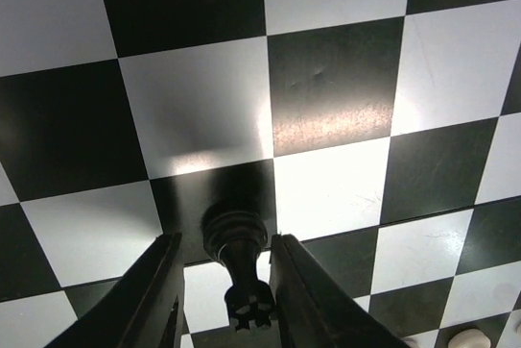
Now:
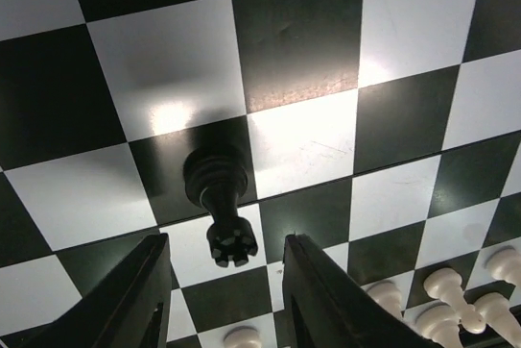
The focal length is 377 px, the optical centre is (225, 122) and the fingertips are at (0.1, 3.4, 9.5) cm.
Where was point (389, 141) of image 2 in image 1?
[419, 192]
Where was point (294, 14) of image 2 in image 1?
[329, 59]
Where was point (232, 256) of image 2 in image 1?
[254, 320]
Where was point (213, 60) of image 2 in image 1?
[243, 101]
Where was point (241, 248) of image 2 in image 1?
[258, 314]
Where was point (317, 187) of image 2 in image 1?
[340, 236]
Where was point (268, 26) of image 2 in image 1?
[302, 69]
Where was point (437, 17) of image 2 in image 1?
[476, 68]
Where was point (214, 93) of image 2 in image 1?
[242, 136]
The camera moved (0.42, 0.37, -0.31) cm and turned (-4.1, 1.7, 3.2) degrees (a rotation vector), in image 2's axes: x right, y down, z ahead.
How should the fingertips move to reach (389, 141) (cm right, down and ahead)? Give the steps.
In image 1: (419, 192)
Lens distortion: small, but the shift is too small to rely on once the turn is undone
Depth ≈ 11.5 cm
Right of the camera = (x - centre x) × depth / focal length = (389 - 225) × 11.5 / 377 = 5.0 cm
Down from the camera = (y - centre y) × depth / focal length = (141 - 122) × 11.5 / 377 = 0.6 cm
Offset = (right, down, depth) - fingertips = (5.0, 0.6, 11.5) - (0.1, 3.4, 9.5) = (4.9, -2.8, 2.0) cm
Between the fingers? no
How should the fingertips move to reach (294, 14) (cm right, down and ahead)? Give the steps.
In image 1: (329, 59)
Lens distortion: small
Without the rotation = (329, 59) rotated by (4.1, -1.7, -3.2) degrees = (314, 26)
Shift in x = 314 - 294 = 20 px
Pixels from centre = 314 - 225 = 89 px
Depth = (focal length × move right - pixels from centre × move ahead) / shift = (377 × 0.42 - 89 × (-0.31)) / 20 = (158.34 - (-27.59)) / 20 = 185.93 / 20 = 9.3 cm
Right of the camera = (x - centre x) × depth / focal length = (294 - 225) × 9.3 / 377 = 1.7 cm
Down from the camera = (y - centre y) × depth / focal length = (14 - 122) × 9.3 / 377 = -2.7 cm
Offset = (right, down, depth) - fingertips = (1.7, -2.7, 9.3) - (0.1, 3.4, 9.5) = (1.6, -6.1, -0.2) cm
Between the fingers? no
